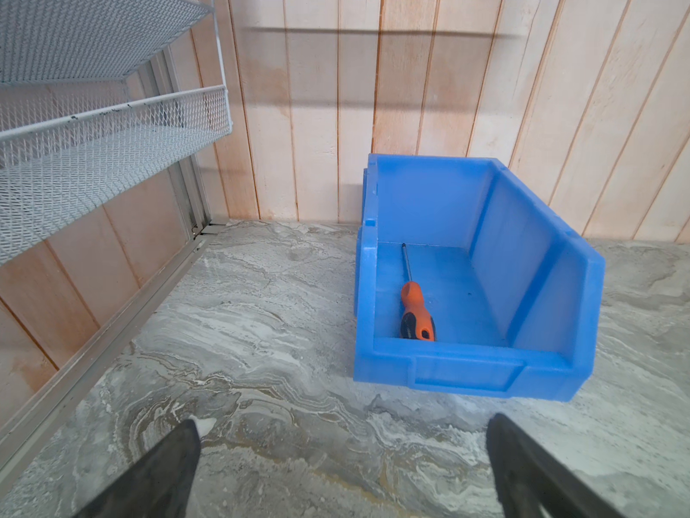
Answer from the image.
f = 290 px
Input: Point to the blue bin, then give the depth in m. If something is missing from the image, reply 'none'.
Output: (465, 370), 0.198m
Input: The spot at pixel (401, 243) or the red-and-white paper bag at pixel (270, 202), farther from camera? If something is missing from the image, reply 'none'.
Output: none
